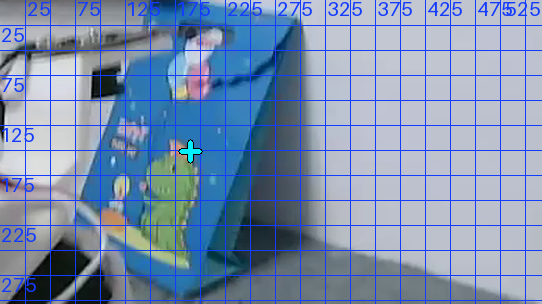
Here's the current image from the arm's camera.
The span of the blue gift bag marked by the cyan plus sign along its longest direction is 25.4 centimeters.
